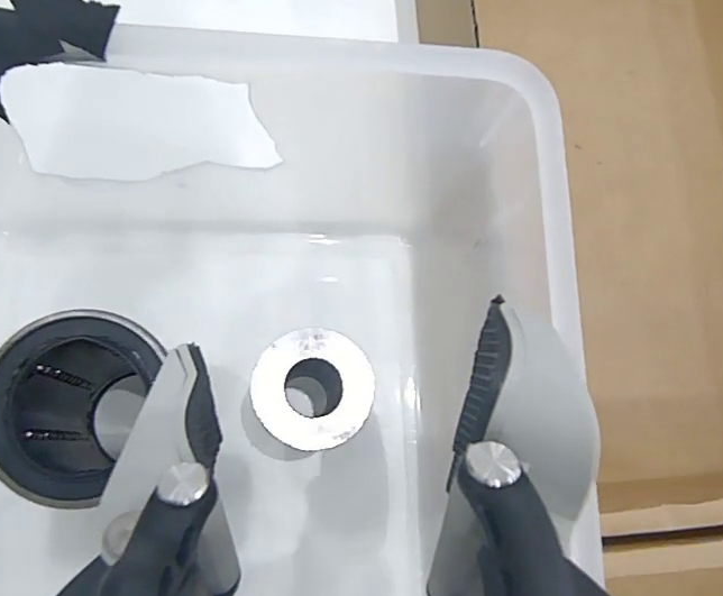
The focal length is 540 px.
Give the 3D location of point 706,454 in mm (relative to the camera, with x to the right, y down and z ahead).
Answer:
(154, 69, 229)

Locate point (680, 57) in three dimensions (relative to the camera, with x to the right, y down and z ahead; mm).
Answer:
(167, -126, 284)

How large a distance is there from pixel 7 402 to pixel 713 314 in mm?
281

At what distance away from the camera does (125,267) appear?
216mm

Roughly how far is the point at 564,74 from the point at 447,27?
0.083 m

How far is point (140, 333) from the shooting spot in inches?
5.60

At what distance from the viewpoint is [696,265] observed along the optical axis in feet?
0.831

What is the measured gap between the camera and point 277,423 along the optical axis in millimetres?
160

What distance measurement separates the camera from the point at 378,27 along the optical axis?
265 mm

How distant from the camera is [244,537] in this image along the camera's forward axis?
7.71 inches

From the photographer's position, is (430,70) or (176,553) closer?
(176,553)

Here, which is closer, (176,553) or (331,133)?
(176,553)

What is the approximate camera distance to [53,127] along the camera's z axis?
0.525 feet

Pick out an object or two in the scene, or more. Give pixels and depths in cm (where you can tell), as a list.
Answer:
- torn white label (136, 122): 16.0 cm
- clear plastic bin (549, 113)
- black bearing sleeve (55, 411): 15.0 cm
- silver ring (310, 387)

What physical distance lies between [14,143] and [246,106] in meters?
0.074

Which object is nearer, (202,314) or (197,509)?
(197,509)

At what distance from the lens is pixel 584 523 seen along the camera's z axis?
0.119m

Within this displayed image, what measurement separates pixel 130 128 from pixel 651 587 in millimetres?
260
